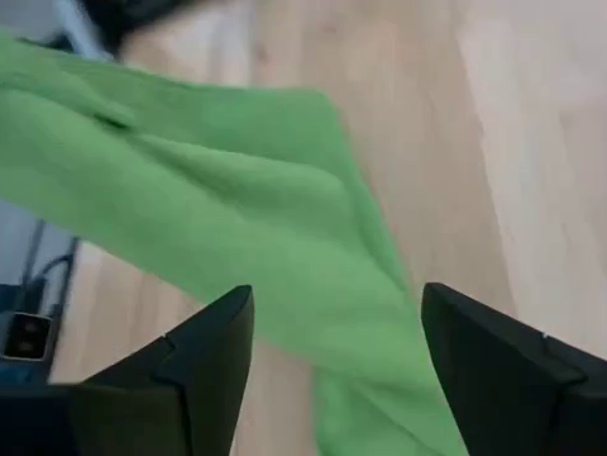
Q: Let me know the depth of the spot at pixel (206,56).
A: Roughly 48.0 cm from the viewpoint.
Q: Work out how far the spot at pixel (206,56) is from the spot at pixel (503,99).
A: That's roughly 33.7 cm.
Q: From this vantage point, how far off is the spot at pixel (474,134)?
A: It's 28.9 cm away.
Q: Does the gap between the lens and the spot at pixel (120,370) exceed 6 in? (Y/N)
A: N
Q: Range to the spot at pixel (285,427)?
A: I'd say 27.4 cm.
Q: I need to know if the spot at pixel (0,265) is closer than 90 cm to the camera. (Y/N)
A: N
